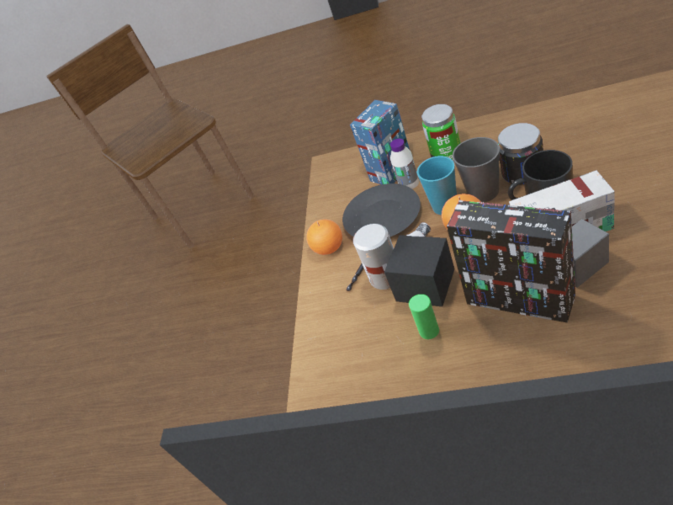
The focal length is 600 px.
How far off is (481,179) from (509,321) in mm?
306

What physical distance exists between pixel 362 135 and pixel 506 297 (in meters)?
0.486

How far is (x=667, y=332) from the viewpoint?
3.028 ft

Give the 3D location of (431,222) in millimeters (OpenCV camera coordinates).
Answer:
(198, -62, 1244)

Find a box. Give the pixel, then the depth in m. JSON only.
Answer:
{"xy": [515, 258], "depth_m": 0.924}

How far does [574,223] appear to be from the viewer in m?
1.060

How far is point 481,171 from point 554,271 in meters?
0.321

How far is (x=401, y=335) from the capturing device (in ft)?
3.527

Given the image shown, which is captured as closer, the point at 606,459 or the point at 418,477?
the point at 606,459

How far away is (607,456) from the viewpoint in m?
0.666

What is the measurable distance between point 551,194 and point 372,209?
0.398 m

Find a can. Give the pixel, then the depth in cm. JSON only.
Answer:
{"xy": [374, 252], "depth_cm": 108.2}

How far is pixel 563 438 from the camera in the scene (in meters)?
0.640

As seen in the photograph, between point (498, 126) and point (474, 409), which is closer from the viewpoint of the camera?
point (474, 409)

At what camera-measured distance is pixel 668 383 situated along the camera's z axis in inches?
21.86

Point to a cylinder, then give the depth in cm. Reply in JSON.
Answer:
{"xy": [424, 316], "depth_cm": 100.5}

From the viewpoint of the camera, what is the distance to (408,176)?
130.8 centimetres

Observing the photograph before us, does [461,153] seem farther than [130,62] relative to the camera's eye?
No

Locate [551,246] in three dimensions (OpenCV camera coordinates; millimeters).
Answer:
(311, -9, 868)

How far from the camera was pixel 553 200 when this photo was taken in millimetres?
1053
